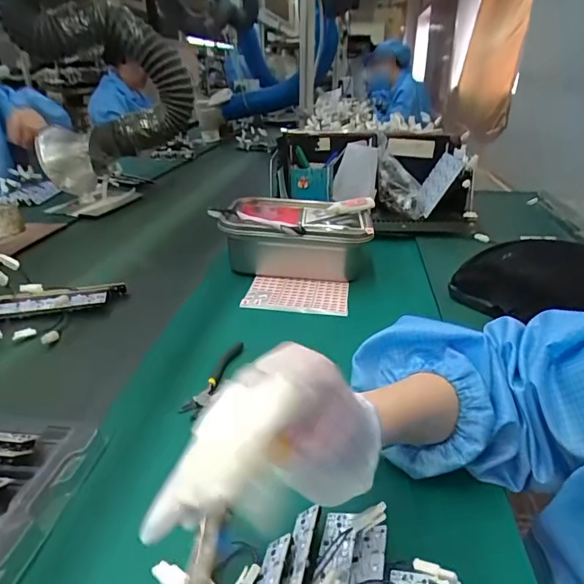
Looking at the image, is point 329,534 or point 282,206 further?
point 282,206

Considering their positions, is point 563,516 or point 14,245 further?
point 14,245

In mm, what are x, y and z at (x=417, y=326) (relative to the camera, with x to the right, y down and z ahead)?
(115, 32, 403)

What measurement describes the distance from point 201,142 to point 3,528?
1.843 meters

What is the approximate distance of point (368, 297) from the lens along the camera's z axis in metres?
0.811

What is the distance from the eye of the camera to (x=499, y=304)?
1.951ft

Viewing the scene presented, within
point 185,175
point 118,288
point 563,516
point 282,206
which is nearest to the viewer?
point 563,516

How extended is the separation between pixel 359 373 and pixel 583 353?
0.586 feet

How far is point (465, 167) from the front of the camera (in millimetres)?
832

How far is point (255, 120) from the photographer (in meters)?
2.366

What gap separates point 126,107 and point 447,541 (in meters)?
2.489

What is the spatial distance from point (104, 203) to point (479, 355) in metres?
0.969

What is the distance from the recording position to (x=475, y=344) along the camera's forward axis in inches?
14.76

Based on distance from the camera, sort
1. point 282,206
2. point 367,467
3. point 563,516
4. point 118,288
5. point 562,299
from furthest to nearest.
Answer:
point 282,206, point 118,288, point 562,299, point 563,516, point 367,467

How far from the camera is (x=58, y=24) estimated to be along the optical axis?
893mm

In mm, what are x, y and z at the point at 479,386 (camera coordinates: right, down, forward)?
(150, 76, 352)

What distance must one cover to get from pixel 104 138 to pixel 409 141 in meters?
0.690

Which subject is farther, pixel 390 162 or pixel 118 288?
pixel 390 162

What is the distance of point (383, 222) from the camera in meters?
0.872

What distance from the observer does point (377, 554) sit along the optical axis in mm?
295

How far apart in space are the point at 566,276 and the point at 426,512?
36.7cm

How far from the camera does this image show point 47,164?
105.8cm

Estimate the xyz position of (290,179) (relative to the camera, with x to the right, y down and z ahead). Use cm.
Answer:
(-0.3, -22.6, 88.5)
